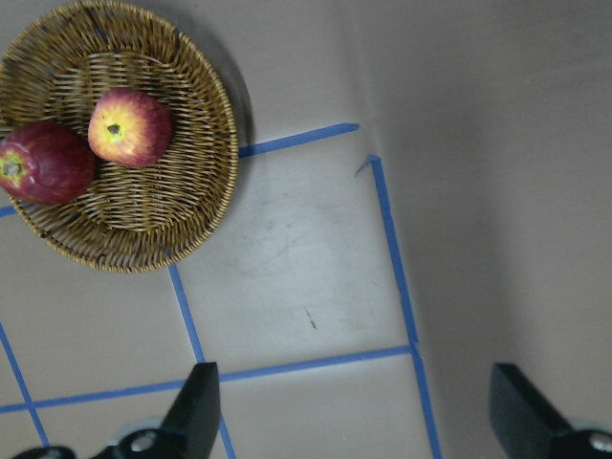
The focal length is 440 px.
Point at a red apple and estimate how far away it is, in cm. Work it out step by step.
Position in the image: (48, 164)
Edges: (47, 121), (47, 204)
Size in pixels = 204 − 121 = 83 px
Actual size ≈ 7.5 cm
Depth = focal length × actual size ÷ size in pixels = 440 × 7.5 ÷ 83 = 39.8 cm
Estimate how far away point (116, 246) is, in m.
0.46
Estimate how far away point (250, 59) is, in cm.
42.1
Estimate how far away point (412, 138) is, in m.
0.42
